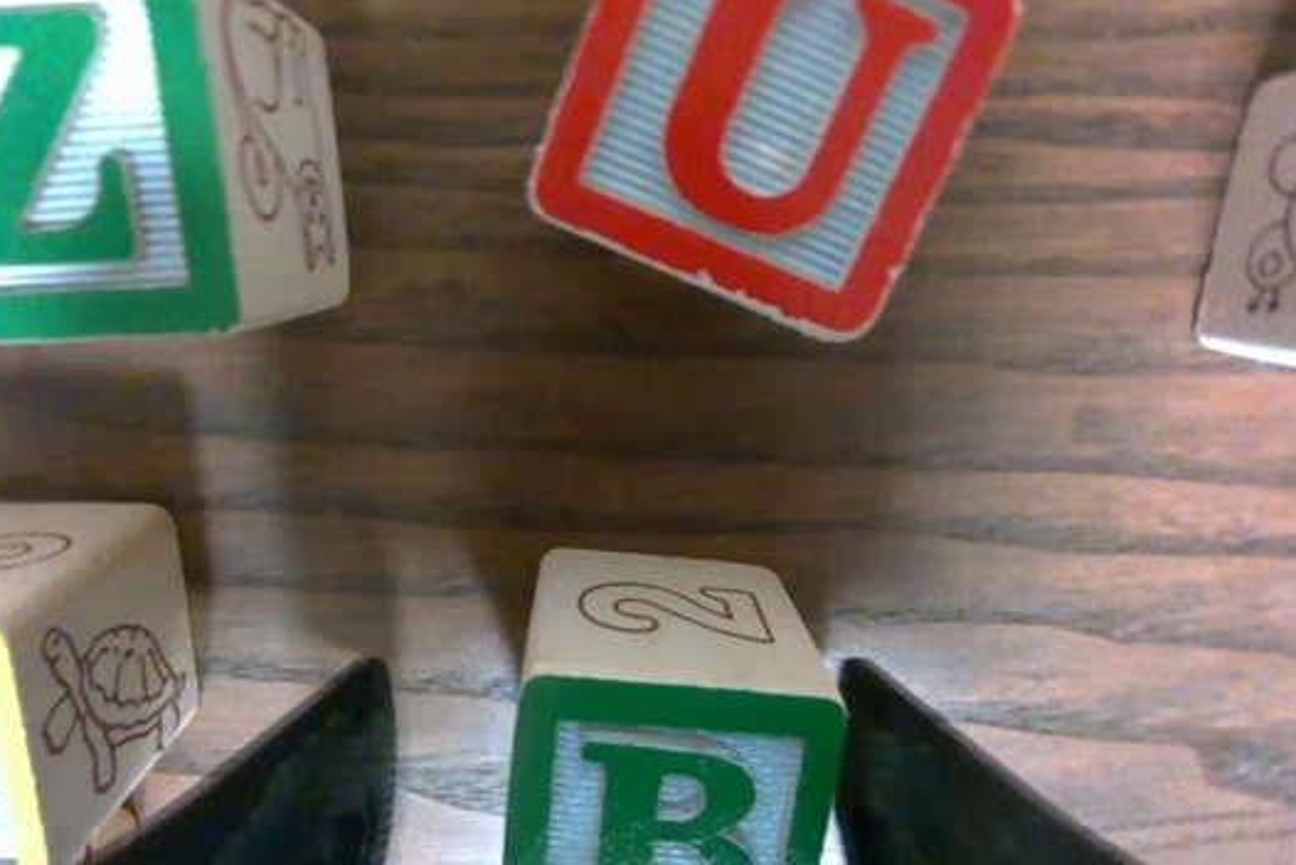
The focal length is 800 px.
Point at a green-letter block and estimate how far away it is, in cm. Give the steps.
Position in the image: (683, 713)
Edges: (521, 705), (843, 730)
Apparent span = sqrt((843 - 521)**2 + (730 - 705)**2) = 323 px
Actual span ~ 3.0 cm
Depth = focal length * actual span / apparent span = 800 * 3.0 / 323 = 7.4 cm
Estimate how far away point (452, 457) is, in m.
0.100
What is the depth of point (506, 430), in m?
0.100
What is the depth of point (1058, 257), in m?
0.095
